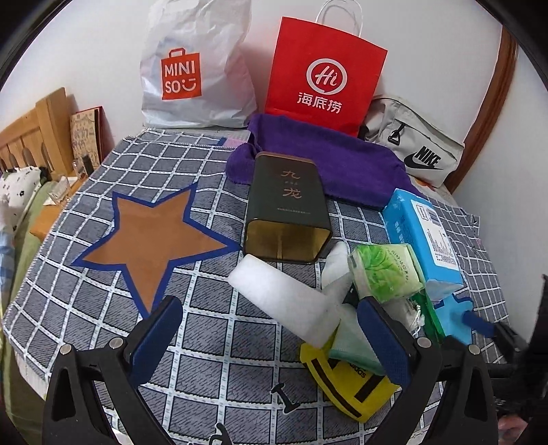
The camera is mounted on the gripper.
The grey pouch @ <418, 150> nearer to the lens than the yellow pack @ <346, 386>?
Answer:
no
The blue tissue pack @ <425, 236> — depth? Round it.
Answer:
Maybe 22cm.
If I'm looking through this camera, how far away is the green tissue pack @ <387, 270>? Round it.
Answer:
Around 16cm.
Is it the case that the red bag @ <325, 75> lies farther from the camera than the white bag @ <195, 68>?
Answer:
yes
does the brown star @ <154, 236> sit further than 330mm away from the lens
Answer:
no
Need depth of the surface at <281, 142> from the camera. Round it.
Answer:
Close to 39cm.
